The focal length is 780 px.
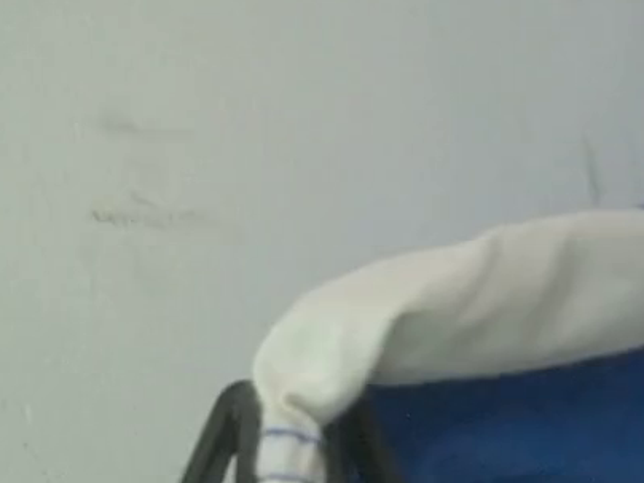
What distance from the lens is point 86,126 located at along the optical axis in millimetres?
194

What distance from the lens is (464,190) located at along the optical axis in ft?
0.76

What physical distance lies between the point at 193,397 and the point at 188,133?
70mm

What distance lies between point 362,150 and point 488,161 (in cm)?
4.0

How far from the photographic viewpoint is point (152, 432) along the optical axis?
204mm

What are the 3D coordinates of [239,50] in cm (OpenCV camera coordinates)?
(-2.2, -4.9, 20.6)

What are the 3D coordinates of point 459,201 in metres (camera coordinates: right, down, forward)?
(0.040, -0.011, 0.229)

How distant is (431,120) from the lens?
22.6 cm

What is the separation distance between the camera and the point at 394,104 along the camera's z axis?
22.1 centimetres

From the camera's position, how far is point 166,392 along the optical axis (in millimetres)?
205

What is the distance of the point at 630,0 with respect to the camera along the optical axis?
0.808 feet

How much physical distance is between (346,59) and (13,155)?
3.54 inches

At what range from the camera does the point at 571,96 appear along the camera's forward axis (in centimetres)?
24.1

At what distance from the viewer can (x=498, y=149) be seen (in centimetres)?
23.4

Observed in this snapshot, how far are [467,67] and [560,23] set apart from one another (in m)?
0.04

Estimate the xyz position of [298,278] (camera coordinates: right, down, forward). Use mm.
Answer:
(-7, 11, 218)
